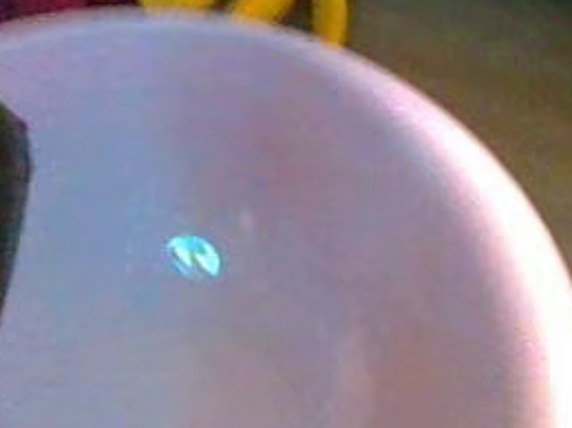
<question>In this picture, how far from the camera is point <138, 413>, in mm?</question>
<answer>192mm</answer>
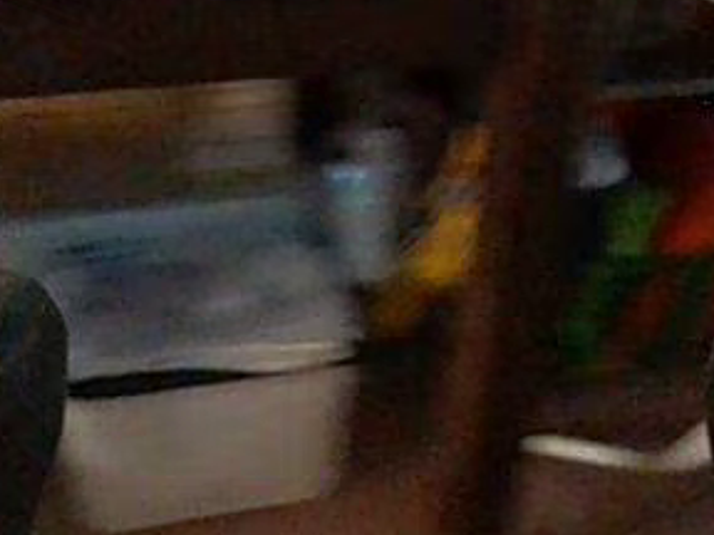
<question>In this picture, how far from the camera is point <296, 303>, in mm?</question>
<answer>1022mm</answer>
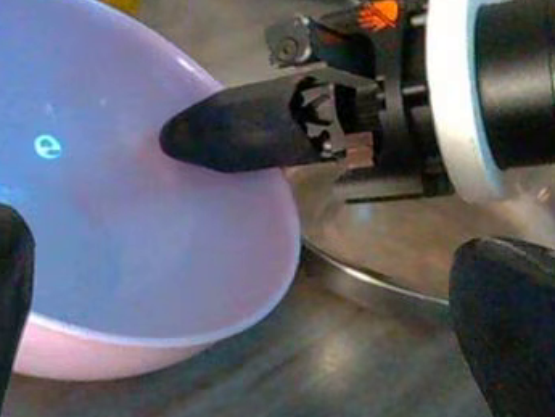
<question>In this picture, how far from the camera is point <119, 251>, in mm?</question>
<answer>224mm</answer>
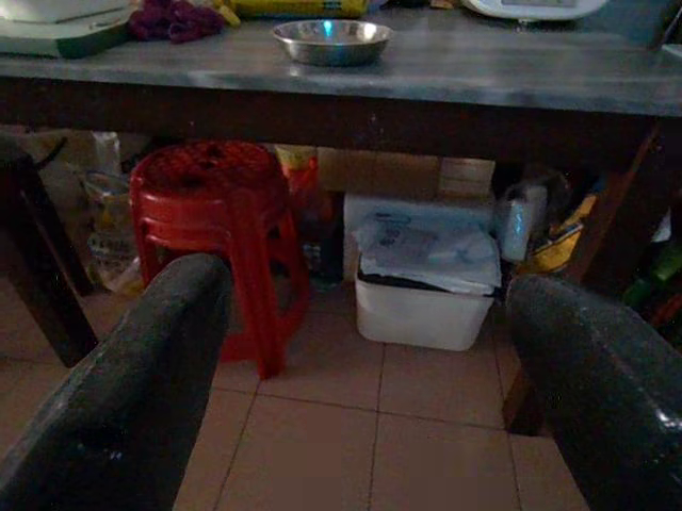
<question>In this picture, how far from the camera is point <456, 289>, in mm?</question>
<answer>914mm</answer>
